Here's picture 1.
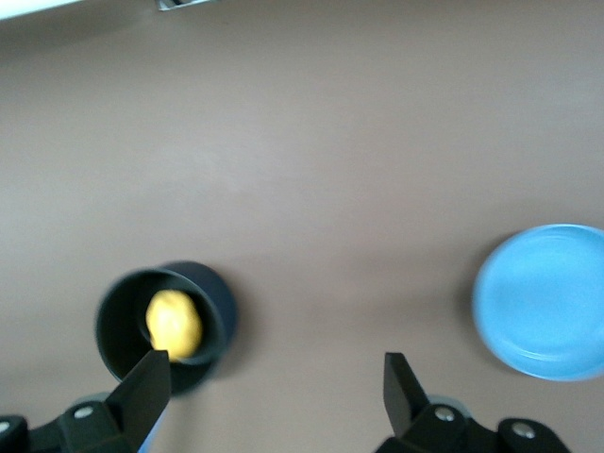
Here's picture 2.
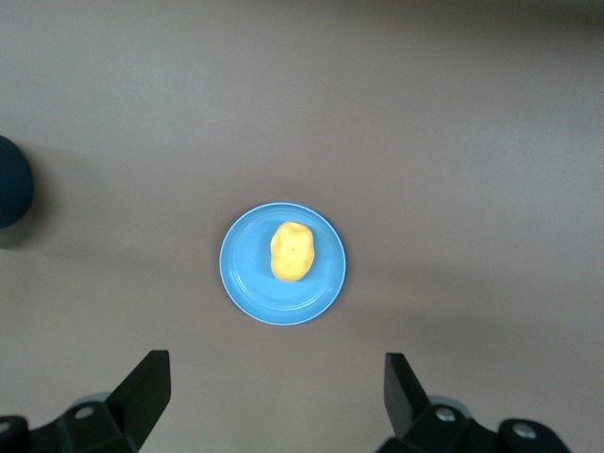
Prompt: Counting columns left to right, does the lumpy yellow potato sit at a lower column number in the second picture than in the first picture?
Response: no

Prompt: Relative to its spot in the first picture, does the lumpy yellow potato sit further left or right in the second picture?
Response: right

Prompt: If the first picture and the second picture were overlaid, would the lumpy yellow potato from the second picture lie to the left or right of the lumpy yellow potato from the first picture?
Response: right

